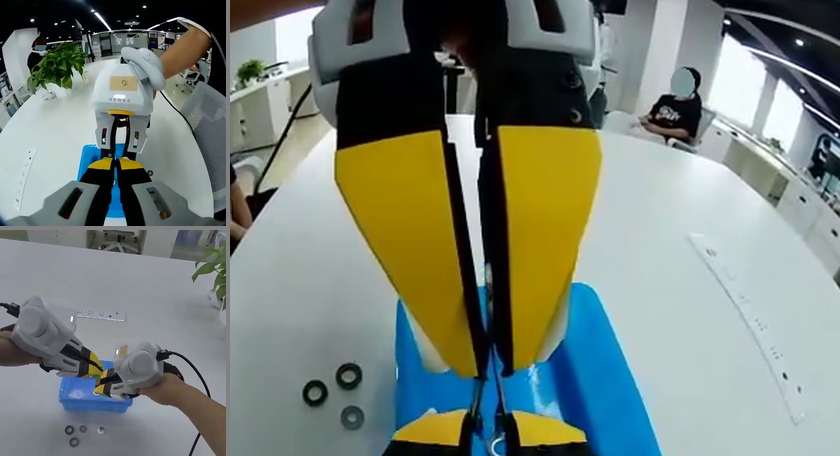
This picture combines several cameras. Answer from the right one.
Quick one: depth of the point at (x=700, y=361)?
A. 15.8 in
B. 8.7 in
B

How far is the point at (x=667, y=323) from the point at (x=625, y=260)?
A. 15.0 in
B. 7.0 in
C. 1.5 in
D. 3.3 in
D

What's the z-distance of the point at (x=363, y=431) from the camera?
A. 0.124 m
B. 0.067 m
A

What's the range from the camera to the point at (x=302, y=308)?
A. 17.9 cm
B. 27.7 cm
A

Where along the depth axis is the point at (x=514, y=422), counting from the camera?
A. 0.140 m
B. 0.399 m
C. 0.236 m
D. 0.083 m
D

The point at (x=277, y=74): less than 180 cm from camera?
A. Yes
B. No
B

